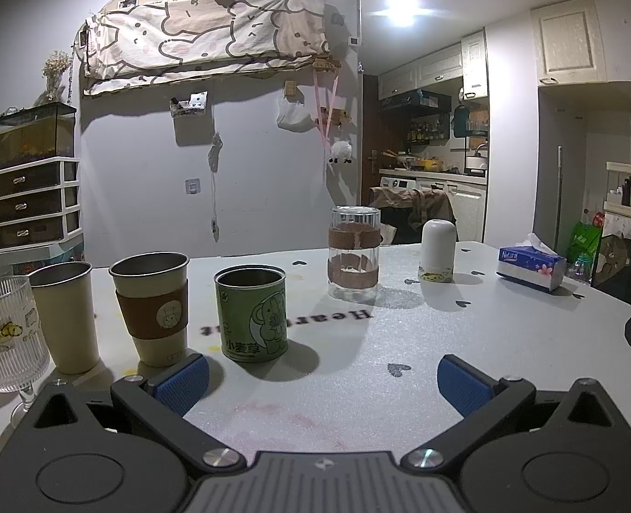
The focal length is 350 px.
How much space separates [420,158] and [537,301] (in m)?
2.847

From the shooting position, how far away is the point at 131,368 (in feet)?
1.010

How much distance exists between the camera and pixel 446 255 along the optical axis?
566 mm

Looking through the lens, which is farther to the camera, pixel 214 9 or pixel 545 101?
pixel 545 101

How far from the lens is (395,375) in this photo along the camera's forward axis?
1.023 ft

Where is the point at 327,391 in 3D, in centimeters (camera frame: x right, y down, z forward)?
(1.0, 11.9, 29.0)

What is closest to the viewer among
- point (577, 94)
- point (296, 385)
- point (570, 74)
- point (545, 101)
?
point (296, 385)

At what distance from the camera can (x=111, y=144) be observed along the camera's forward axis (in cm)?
109.4

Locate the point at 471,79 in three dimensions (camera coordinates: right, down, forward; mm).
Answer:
(1048, -1225, 1962)

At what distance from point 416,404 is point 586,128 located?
2285 millimetres

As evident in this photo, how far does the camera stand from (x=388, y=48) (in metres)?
2.426

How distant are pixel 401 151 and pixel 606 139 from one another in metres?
2.287

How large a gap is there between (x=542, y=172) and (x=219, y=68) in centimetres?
166.6

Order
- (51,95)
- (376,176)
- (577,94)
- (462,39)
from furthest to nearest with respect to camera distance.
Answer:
(376,176) > (462,39) > (577,94) > (51,95)

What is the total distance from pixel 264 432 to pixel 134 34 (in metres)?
1.385

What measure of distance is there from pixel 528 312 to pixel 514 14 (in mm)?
1998

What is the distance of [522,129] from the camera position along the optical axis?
1618 millimetres

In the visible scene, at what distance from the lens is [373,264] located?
49.4 centimetres

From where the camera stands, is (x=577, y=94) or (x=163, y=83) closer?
(x=163, y=83)

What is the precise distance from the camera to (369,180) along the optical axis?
3535 mm

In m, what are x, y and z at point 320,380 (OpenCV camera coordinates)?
(0.004, 0.114, 0.306)

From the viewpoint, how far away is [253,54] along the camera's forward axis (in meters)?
1.116
